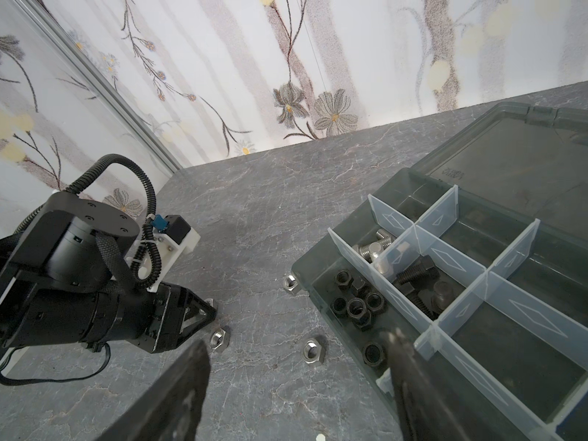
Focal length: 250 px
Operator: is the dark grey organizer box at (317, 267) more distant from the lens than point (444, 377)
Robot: yes
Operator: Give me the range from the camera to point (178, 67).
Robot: 23.4 in
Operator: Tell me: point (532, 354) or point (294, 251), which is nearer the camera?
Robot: point (532, 354)
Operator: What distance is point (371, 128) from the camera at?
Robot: 19.7 in
